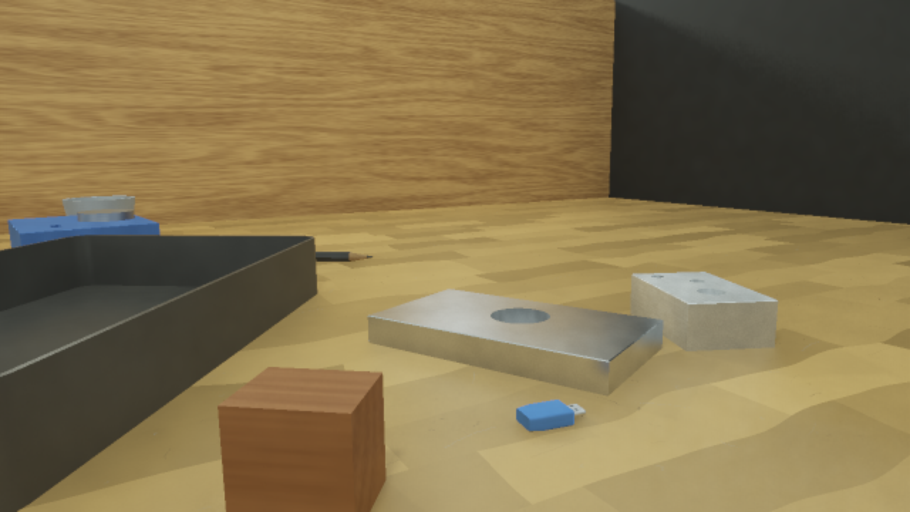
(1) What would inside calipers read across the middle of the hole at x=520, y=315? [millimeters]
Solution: 34 mm
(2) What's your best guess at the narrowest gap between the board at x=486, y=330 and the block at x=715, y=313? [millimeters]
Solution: 11 mm
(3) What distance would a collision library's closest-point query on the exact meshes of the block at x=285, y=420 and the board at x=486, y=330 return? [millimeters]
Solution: 111 mm
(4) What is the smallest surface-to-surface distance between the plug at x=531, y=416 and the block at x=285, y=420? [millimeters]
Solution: 63 mm
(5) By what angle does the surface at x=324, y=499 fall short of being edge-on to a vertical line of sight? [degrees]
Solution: 0°
